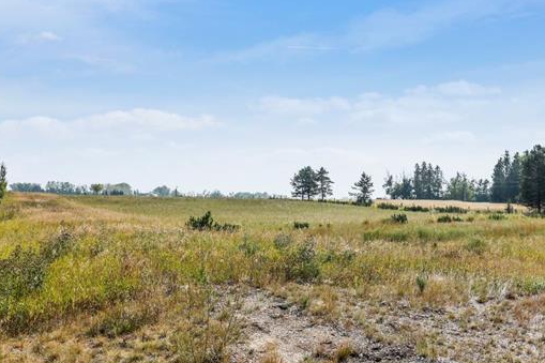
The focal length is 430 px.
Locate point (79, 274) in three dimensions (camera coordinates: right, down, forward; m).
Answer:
(-4.83, 2.53, 11.97)

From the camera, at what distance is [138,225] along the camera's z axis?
28.3 meters

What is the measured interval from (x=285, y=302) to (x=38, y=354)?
5.34 meters

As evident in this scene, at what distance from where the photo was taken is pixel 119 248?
54.5 ft

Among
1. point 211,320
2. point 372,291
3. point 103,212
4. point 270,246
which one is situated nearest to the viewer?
point 211,320

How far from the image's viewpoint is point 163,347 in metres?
7.92

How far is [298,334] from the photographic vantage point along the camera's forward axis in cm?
870

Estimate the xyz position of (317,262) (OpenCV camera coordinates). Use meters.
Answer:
(1.68, 2.92, 14.62)

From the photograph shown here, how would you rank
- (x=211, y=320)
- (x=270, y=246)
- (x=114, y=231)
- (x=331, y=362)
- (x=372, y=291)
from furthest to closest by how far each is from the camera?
1. (x=114, y=231)
2. (x=270, y=246)
3. (x=372, y=291)
4. (x=211, y=320)
5. (x=331, y=362)

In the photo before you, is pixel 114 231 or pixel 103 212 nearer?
pixel 114 231

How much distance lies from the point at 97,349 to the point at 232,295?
165 inches

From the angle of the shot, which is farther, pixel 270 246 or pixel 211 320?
pixel 270 246

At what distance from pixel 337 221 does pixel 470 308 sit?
124ft

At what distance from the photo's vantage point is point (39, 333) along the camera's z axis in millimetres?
8854

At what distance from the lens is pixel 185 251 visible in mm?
16408

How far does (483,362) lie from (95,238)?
1684 cm

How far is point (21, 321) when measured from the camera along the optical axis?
30.2 feet

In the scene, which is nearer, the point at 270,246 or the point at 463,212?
the point at 270,246

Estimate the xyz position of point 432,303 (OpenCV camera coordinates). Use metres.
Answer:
(4.26, 3.26, 10.43)

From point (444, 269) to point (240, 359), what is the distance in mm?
9494

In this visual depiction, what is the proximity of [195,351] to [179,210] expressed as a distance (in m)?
66.7

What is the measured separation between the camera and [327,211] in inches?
2678

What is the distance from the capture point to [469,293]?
11053 mm
